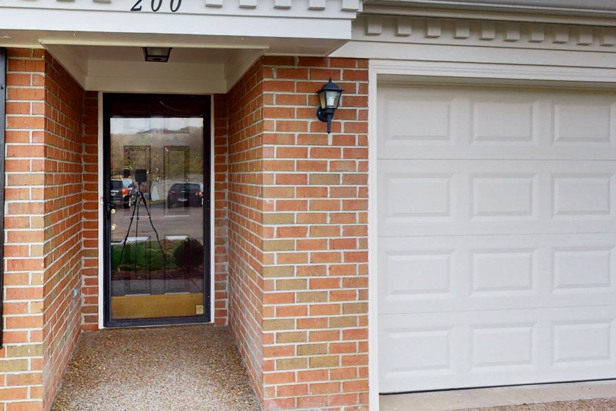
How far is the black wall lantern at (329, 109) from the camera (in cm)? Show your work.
Endpoints: (341, 87), (326, 131)
Physical size ≈ 29.2 cm
Apparent size = √((341 - 326)² + (131 - 87)²) = 46 px
Focal length ≈ 470 px
Distance = focal length · physical size / apparent size = 470 · 29.2 / 46 = 298.3 cm
